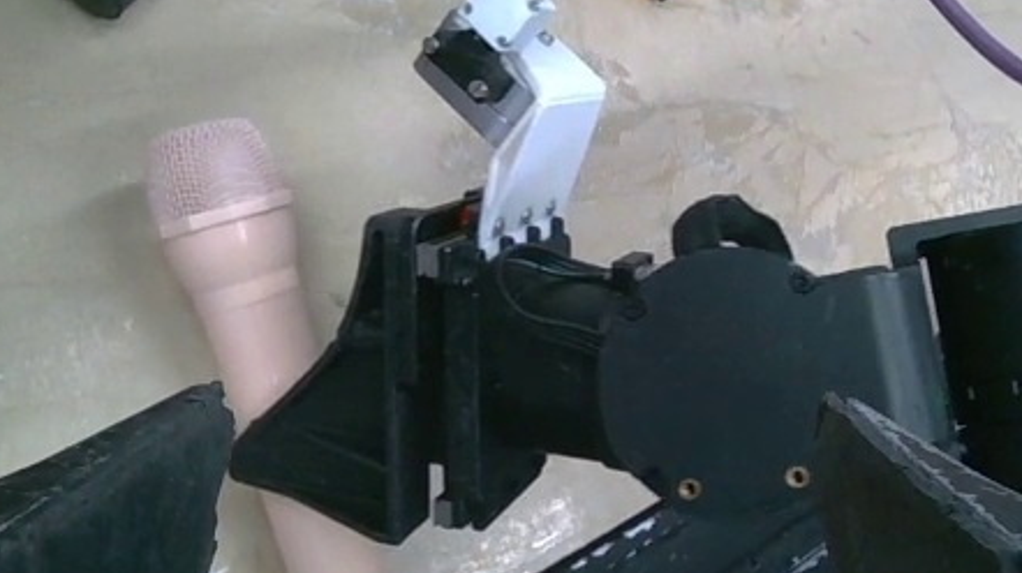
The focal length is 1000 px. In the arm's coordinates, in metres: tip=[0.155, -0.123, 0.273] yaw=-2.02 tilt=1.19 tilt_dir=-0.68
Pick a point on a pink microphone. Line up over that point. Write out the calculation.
Pink microphone: pixel (218, 192)
Where the gripper would land: (184, 485)
Error right in the image ~ -0.012 m (as if seen from straight overhead; perspective puts the point's pixel right of the landing spot)
Error up in the image ~ 0.090 m
Image right, in the arm's axes = (cos(yaw), sin(yaw)) = (cos(-2.02), sin(-2.02)) = (-0.434, -0.901)
Image up, in the arm's axes = (-sin(yaw), cos(yaw)) = (0.901, -0.434)
Move = error right * image right + error up * image up = -0.012 * (-0.434, -0.901) + 0.090 * (0.901, -0.434) = (0.086, -0.028) m
Target = tip + move = (0.155, -0.123) + (0.086, -0.028) = (0.241, -0.151) m
Length of the move = sqrt(0.086**2 + (-0.028)**2) = 0.090 m
Lined up before the move (within 0.02 m)? 0.090 >= 0.02, so no
